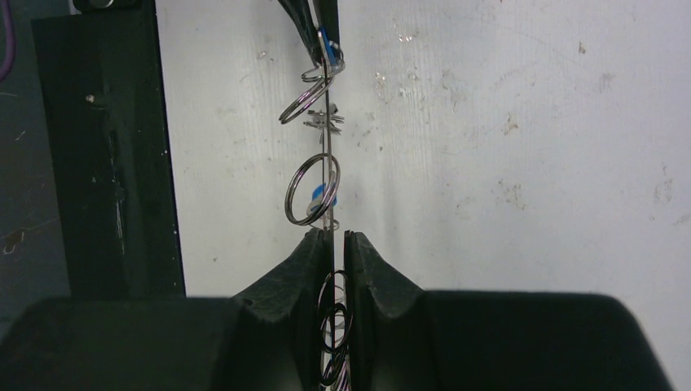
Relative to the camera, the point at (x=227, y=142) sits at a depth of 36.9 cm.
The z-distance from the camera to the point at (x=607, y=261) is 35.0 cm.
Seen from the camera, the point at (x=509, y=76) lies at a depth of 34.1 cm.
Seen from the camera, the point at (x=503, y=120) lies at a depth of 34.5 cm.
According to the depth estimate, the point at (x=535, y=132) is 34.4 cm from the camera.
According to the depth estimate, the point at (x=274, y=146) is 36.6 cm from the camera.
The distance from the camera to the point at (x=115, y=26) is 36.5 cm.
